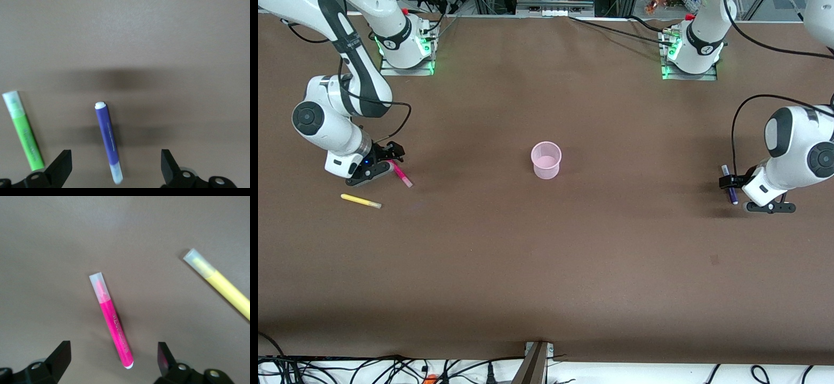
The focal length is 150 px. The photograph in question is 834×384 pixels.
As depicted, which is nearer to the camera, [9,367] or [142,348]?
[142,348]

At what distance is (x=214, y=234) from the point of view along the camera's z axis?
168 millimetres

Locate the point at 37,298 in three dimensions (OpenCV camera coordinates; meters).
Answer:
(-0.116, 0.010, 0.199)

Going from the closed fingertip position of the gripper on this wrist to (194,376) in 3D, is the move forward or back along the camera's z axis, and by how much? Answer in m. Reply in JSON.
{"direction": "back", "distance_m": 0.062}

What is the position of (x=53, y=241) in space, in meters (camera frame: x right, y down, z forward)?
(-0.087, -0.059, 0.182)

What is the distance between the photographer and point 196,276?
0.179 meters

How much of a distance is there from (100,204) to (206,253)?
0.133 metres

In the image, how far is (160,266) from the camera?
7.07 inches

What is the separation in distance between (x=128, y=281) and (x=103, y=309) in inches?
1.76

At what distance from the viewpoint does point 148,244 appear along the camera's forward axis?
175mm

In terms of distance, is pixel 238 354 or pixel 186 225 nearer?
pixel 186 225

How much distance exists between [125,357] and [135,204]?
18.3 centimetres

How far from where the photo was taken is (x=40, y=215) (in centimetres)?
17.6

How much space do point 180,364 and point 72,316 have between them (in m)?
0.146

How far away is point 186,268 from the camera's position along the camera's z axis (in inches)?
7.00

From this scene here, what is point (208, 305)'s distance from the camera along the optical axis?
0.185m

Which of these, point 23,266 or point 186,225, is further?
point 23,266

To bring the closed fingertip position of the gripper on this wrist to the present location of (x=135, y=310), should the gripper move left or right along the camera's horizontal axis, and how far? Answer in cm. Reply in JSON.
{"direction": "right", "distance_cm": 2.3}

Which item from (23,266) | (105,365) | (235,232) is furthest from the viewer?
(105,365)

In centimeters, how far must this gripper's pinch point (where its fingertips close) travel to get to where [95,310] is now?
5.6

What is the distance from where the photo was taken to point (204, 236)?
0.556 ft

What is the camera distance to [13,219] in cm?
17.9

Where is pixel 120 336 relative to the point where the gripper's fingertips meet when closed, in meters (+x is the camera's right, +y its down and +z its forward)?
(0.004, -0.003, 0.025)

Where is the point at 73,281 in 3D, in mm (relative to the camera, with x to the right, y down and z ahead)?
(-67, -11, 191)

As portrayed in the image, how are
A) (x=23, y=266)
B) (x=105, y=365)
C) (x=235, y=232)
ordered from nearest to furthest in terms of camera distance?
(x=235, y=232)
(x=23, y=266)
(x=105, y=365)

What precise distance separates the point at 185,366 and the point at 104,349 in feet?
0.423

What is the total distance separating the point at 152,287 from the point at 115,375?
0.450ft
